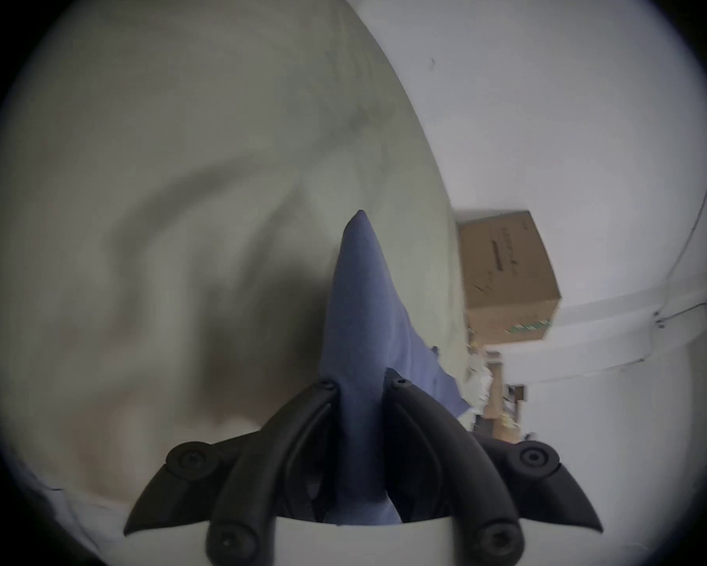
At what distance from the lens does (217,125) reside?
0.09 metres

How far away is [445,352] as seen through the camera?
1.570 feet

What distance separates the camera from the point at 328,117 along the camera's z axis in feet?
0.58

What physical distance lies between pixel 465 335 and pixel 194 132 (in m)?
1.00

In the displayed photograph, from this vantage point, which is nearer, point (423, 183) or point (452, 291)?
point (423, 183)

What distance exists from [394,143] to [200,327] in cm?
41.0

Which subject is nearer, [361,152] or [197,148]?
[197,148]

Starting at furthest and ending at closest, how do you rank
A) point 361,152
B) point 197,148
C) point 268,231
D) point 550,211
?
point 550,211 → point 361,152 → point 268,231 → point 197,148

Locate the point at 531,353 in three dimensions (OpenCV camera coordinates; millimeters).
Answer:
(2285, 930, 2189)

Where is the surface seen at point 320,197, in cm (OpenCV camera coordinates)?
(-2.5, -6.3, 15.6)

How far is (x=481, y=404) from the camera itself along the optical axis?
841 millimetres

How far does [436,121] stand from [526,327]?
3.770ft

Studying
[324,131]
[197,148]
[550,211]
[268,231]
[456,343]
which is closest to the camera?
[197,148]

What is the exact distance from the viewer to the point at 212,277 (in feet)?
0.28

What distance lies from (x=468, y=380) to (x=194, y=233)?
3.600 feet

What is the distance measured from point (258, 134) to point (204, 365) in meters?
0.13

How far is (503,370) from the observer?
1627 mm

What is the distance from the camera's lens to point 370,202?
22.7cm

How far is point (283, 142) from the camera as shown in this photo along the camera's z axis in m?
0.13

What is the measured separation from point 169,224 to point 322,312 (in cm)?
10.1

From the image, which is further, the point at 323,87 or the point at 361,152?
the point at 361,152

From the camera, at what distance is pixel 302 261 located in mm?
135

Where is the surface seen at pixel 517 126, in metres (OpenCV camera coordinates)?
(0.742, -0.713, 0.662)
